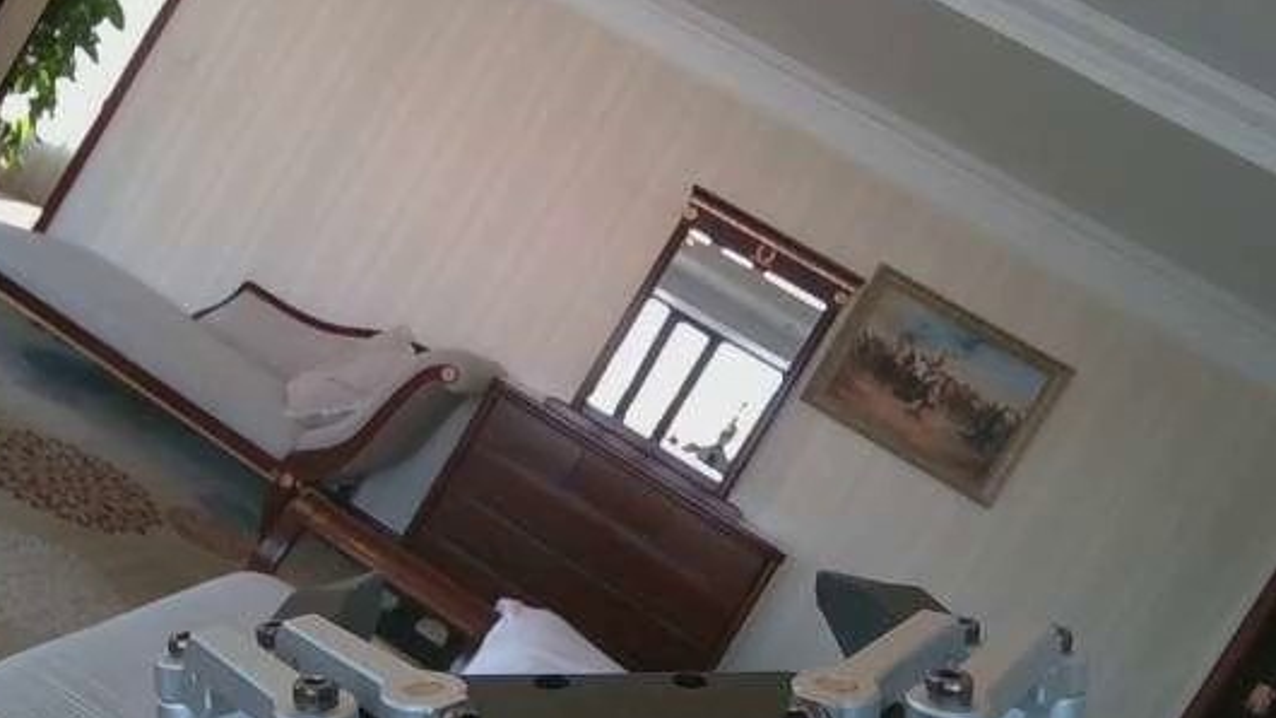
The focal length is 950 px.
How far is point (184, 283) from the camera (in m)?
3.966
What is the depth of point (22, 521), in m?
2.353
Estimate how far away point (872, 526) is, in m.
3.600
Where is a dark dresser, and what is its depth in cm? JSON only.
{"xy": [542, 511], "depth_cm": 327.7}
